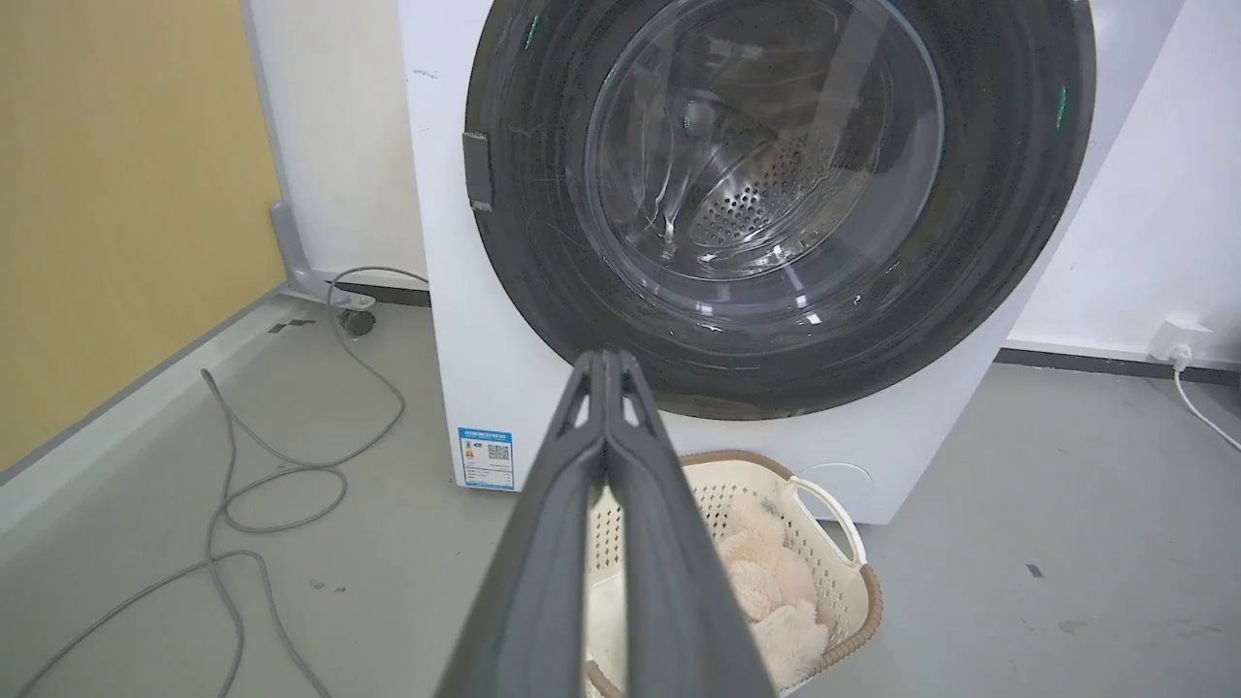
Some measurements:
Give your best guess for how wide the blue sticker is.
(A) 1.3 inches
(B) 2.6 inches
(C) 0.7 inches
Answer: (B)
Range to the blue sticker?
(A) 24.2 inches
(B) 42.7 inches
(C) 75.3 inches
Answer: (A)
